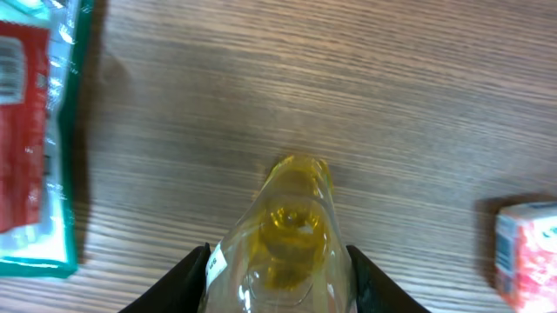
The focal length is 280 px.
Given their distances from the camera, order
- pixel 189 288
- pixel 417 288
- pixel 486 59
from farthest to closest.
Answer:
pixel 417 288
pixel 486 59
pixel 189 288

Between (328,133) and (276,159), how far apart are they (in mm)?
40

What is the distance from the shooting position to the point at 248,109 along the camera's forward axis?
7.54 inches

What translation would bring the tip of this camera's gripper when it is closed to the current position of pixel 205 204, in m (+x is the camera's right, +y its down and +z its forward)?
(-0.051, 0.001, 0.111)

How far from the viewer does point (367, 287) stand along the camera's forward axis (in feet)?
0.224

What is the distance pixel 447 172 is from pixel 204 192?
0.176 meters

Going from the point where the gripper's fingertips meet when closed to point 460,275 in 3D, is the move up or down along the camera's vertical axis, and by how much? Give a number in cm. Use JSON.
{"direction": "down", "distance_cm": 5.9}

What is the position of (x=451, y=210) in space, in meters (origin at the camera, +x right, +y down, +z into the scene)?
(0.130, 0.041, 0.208)

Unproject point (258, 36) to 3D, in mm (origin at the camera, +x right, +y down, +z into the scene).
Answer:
(-11, -78, 182)

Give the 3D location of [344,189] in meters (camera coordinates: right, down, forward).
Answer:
(0.049, 0.025, 0.204)

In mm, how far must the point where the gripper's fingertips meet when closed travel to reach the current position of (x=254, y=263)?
19

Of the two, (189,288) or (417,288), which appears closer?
(189,288)

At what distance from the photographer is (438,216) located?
0.209m

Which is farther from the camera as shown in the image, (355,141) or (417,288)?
(417,288)

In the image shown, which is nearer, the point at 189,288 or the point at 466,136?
the point at 189,288

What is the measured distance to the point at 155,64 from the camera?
18.5 centimetres

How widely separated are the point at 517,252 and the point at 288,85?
19.4 centimetres

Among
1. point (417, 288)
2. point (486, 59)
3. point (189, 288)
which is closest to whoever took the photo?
point (189, 288)

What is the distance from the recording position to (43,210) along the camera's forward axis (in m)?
0.185

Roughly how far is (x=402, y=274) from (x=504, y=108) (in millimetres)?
141

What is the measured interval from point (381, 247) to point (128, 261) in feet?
0.636

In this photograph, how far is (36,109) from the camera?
157mm

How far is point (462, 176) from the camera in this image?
0.202 m

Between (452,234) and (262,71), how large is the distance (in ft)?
0.606

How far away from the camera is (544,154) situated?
0.199 m

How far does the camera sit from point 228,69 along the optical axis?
18.6 centimetres

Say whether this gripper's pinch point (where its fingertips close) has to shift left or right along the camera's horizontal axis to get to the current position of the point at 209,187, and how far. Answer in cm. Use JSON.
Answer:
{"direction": "left", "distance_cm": 4.7}
